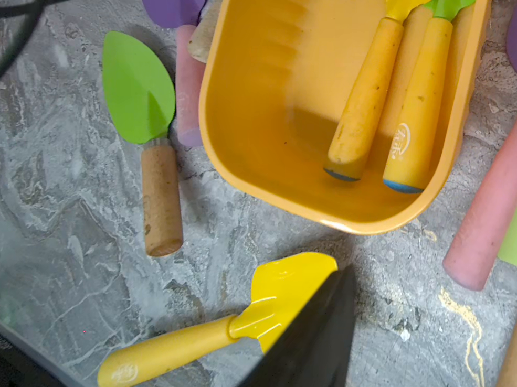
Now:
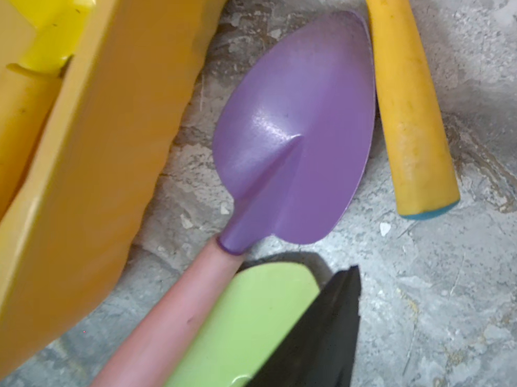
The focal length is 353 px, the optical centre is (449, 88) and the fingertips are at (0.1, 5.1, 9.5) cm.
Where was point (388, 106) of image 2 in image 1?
out of view
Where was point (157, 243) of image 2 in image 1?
[474, 128]
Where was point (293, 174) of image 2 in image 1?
out of view
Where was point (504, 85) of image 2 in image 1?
out of view
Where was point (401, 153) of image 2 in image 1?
out of view
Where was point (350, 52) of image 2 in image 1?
out of view
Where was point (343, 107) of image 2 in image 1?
out of view
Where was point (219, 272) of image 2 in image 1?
out of view
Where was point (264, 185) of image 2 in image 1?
out of view
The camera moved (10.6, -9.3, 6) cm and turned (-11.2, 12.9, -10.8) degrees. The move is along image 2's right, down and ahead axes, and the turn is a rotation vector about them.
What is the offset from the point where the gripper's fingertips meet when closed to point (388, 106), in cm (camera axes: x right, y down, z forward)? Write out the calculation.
Same point in image 1: out of view, so can't triangulate
Estimated depth ~ 14.1 cm
Right of the camera = (x - centre x) * depth / focal length = (388 - 449) * 14.1 / 353 = -2.4 cm
Down from the camera = (y - centre y) * depth / focal length = (106 - 88) * 14.1 / 353 = 0.7 cm
Offset = (right, down, depth) - fingertips = (-2.4, 0.7, 14.1) - (0.1, 5.1, 9.5) = (-2.5, -4.4, 4.6) cm
Between the fingers? no
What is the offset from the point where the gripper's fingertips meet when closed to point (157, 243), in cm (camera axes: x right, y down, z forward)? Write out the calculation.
Same point in image 1: (474, 128)
Lens distortion: small
Without the rotation = (474, 128) rotated by (11.2, -12.9, 10.8) degrees = (393, 55)
Disparity in x = 393 - 157 = 236 px
Pixels from centre = 393 - 449 = -56 px
Depth = (focal length * move right - pixels from centre * move ahead) / disparity = (353 * 10.6 - (-56) * 6) / 236 = (3741.8 - (-336)) / 236 = 4077.8 / 236 = 17.3 cm
Right of the camera ~ -14.4 cm
Down from the camera ~ 7.1 cm
Offset = (right, down, depth) - fingertips = (-14.4, 7.1, 17.3) - (0.1, 5.1, 9.5) = (-14.5, 2.0, 7.8) cm
Between the fingers? no
